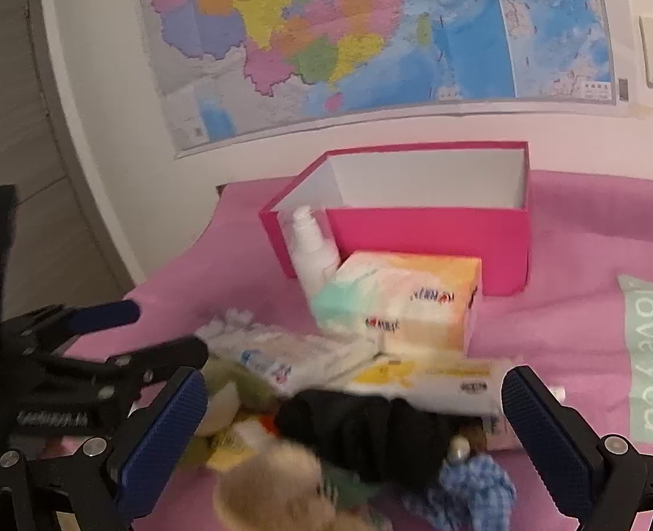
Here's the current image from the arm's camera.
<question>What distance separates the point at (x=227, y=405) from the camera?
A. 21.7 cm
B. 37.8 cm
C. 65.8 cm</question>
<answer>A.</answer>
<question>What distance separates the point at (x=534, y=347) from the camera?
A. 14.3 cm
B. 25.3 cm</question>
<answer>B.</answer>
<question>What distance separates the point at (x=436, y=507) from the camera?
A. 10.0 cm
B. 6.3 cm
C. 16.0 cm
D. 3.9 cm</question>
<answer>C.</answer>
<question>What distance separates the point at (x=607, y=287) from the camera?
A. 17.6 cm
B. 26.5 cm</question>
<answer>B.</answer>
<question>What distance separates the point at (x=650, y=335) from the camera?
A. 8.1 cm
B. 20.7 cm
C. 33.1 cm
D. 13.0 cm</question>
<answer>B.</answer>
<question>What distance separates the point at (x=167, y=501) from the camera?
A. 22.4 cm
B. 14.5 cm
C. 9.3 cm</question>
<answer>A.</answer>
